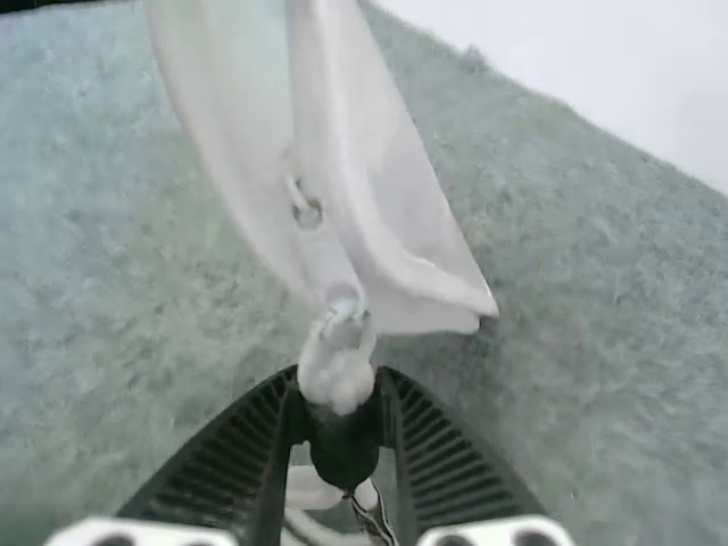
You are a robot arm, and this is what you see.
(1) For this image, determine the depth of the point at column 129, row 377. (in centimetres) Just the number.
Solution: 21.6
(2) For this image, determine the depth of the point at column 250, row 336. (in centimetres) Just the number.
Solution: 23.5
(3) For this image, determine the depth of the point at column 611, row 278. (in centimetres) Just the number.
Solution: 29.0
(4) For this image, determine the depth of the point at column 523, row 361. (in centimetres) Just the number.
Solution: 24.2
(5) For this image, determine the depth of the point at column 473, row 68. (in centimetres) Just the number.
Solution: 43.5
